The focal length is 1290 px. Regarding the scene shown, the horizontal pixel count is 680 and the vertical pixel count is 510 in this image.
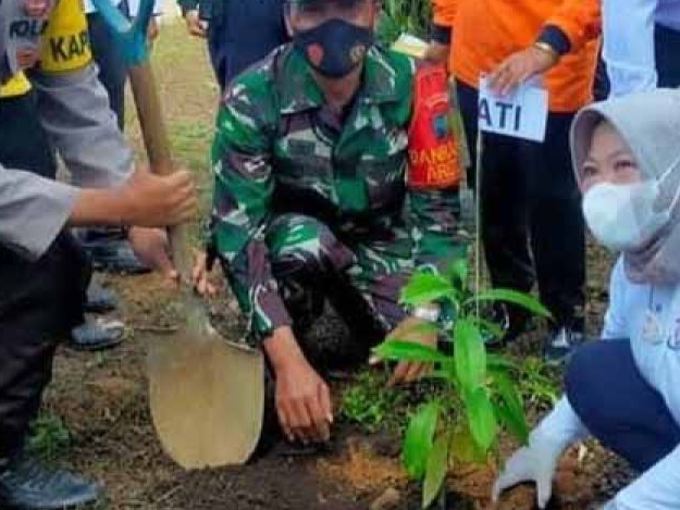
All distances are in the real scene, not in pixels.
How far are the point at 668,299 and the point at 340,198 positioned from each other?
54.6 inches

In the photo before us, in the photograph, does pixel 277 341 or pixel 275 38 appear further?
pixel 275 38

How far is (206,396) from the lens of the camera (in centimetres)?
331

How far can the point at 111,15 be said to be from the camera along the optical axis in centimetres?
306

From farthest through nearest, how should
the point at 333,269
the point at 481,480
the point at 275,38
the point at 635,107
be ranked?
the point at 275,38
the point at 333,269
the point at 481,480
the point at 635,107

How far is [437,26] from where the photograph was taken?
4259mm

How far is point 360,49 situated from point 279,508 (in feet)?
3.96

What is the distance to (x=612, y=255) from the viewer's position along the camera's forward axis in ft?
15.8

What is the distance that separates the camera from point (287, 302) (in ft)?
12.1

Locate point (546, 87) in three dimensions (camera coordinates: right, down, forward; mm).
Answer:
(601, -487, 3743)

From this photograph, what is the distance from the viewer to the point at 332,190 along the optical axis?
364 cm

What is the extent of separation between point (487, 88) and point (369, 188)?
43 cm

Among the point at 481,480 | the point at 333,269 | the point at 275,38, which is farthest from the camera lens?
the point at 275,38

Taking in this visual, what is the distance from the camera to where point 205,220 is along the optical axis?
5.43 meters

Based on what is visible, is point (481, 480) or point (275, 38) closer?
point (481, 480)

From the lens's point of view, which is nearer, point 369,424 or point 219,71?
point 369,424

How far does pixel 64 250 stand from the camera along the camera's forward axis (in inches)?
118

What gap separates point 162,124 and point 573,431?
1186mm

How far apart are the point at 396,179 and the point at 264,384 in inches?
29.2

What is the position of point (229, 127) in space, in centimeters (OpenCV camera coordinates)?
(-31, -35, 354)

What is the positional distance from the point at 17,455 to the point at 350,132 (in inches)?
48.2

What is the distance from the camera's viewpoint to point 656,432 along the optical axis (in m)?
2.68

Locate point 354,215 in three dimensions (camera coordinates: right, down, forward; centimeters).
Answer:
(4, -11, 370)
